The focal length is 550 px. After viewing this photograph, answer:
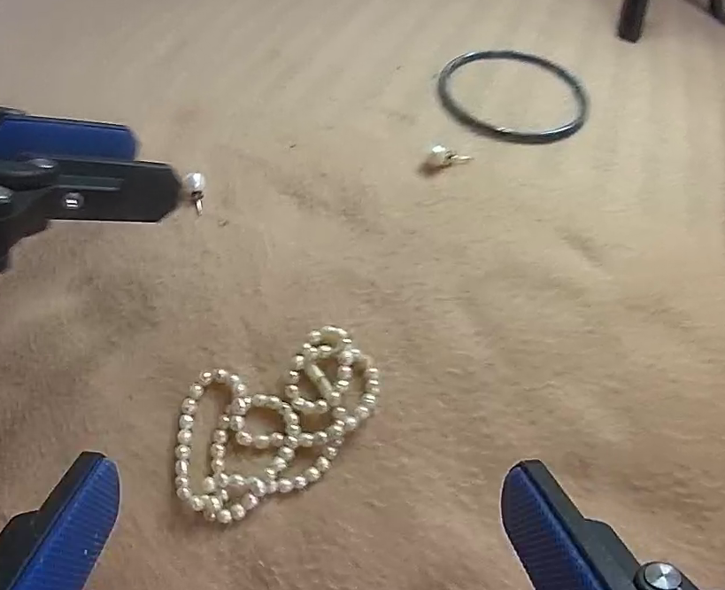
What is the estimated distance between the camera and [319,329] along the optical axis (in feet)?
0.544

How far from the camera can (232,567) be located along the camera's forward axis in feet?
0.425

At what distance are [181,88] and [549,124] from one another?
17.7 cm

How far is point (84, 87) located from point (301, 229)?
176 millimetres

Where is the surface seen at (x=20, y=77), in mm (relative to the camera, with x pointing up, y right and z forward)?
(143, -215, 279)

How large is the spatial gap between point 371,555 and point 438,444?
36 mm

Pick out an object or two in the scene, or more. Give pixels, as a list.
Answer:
- pearl necklace [272,426]
- black bangle [511,98]

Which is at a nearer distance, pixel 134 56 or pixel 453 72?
pixel 453 72

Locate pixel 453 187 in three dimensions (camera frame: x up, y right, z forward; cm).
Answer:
(4.0, 3.5, 20.0)

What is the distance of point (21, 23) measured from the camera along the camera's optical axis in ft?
1.091

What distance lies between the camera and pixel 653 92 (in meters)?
0.238

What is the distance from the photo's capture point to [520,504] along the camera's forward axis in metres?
0.106

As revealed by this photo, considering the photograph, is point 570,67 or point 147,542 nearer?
point 147,542

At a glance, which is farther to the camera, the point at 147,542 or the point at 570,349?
the point at 570,349

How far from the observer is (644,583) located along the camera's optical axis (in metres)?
0.070

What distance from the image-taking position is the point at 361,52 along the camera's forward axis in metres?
0.256

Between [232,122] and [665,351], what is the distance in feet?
0.642

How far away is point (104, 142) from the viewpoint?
17.0 centimetres
